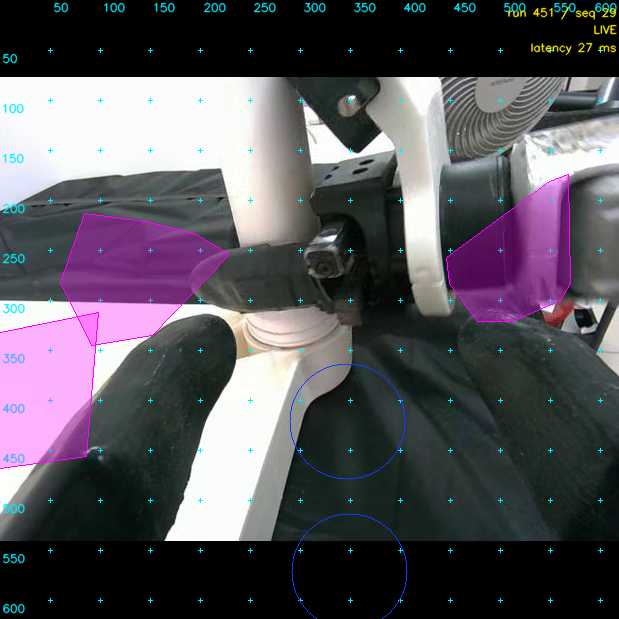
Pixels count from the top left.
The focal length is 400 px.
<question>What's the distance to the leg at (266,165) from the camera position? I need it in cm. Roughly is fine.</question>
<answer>16</answer>
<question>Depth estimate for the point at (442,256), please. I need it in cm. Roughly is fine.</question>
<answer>12</answer>
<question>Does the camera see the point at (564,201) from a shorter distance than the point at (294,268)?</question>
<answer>Yes</answer>
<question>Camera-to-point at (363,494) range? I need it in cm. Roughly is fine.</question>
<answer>16</answer>
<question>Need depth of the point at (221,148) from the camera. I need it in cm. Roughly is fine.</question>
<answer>17</answer>
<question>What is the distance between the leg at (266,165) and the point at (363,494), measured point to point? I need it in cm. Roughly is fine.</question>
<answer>14</answer>
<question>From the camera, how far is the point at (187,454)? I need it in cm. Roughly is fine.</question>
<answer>7</answer>
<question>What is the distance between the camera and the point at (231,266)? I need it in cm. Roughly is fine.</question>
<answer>16</answer>
